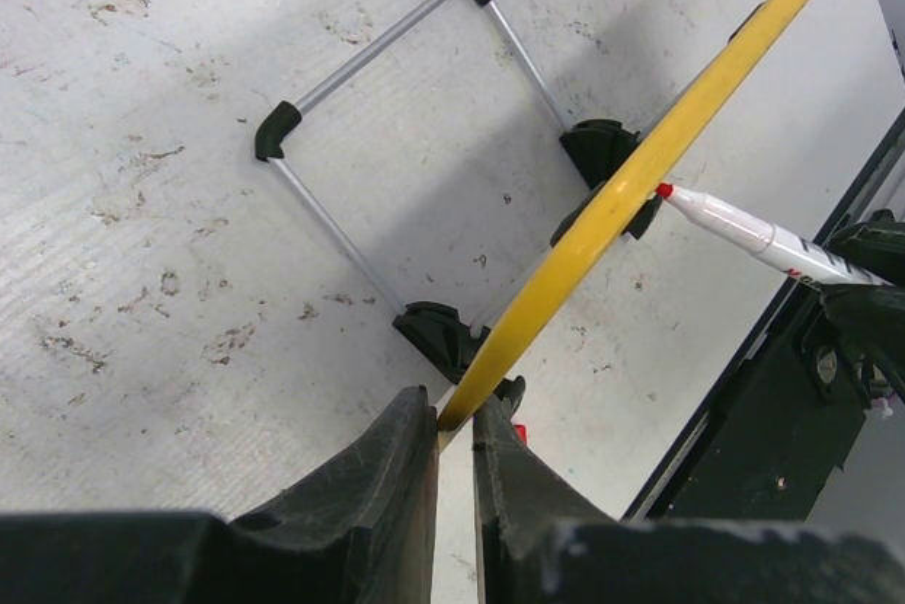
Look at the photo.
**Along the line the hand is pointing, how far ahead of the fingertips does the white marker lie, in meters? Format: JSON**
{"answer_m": 0.037}

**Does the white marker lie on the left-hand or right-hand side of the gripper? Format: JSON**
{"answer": "right"}

